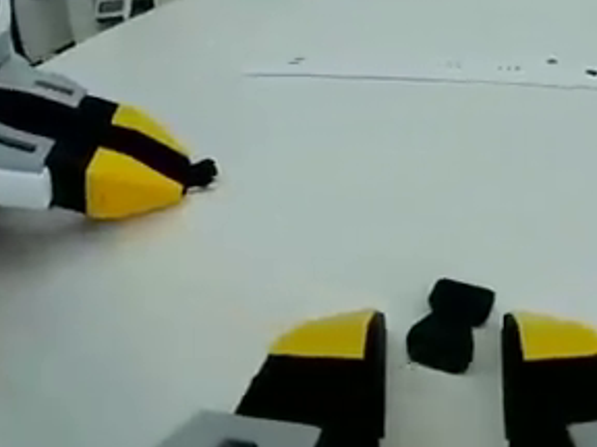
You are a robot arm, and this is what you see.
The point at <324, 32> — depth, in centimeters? 40.2 centimeters or so.
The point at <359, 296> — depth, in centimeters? 15.0 centimeters or so.
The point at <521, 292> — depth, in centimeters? 13.2 centimeters or so.
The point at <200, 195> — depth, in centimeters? 21.8 centimeters or so.
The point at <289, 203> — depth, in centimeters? 19.9 centimeters or so.
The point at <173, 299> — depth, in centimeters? 16.7 centimeters or so.
